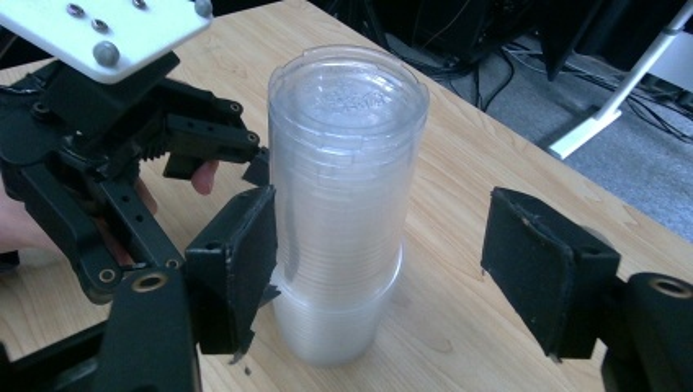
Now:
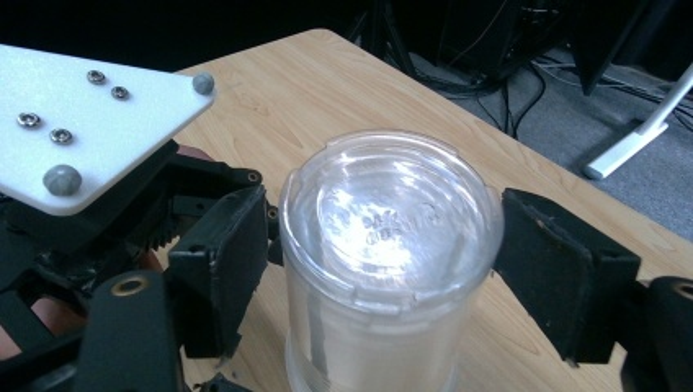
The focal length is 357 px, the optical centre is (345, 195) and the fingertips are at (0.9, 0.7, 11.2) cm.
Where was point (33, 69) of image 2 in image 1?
out of view
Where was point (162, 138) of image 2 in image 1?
[172, 41]
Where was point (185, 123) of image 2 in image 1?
[188, 36]
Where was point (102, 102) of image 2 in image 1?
[126, 7]
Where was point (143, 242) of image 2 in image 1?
[143, 146]
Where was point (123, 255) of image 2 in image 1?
[129, 152]
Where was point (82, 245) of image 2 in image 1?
[102, 127]
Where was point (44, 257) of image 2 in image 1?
[67, 140]
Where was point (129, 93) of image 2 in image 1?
[146, 5]
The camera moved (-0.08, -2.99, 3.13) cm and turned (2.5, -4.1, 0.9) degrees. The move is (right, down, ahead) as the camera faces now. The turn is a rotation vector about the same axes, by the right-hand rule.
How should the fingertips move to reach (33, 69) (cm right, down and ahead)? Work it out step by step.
In image 1: out of view, so can't triangulate
Depth by eye: about 9.3 cm
Right of the camera = (x - centre x) * depth / focal length = (33 - 345) * 9.3 / 357 = -8.1 cm
Down from the camera = (y - centre y) * depth / focal length = (69 - 195) * 9.3 / 357 = -3.3 cm
From the fingertips = (right, down, depth) - fingertips = (-8.1, -3.3, 9.3) - (0.9, 0.7, 11.2) = (-9.0, -4.0, -1.9) cm
Between the fingers? no
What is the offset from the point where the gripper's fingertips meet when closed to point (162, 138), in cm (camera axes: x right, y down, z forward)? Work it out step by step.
In image 1: (172, 41)
Lens distortion: small
Without the rotation = (172, 41) rotated by (-2.5, 4.1, -0.9) degrees = (203, 66)
Disparity in y = 66 - 138 = -72 px
Pixels from centre = 66 - 195 = -129 px
Depth = (focal length * move down - pixels from centre * move ahead) / disparity = (357 * (-2.99) - (-129) * 3.13) / (-72) = (-1067.43 - (-403.77)) / (-72) = -663.66 / (-72) = 9.2 cm
Right of the camera = (x - centre x) * depth / focal length = (162 - 345) * 9.2 / 357 = -4.7 cm
Down from the camera = (y - centre y) * depth / focal length = (138 - 195) * 9.2 / 357 = -1.5 cm
From the fingertips = (right, down, depth) - fingertips = (-4.7, -1.5, 9.2) - (0.9, 0.7, 11.2) = (-5.6, -2.2, -2.0) cm
Between the fingers? no
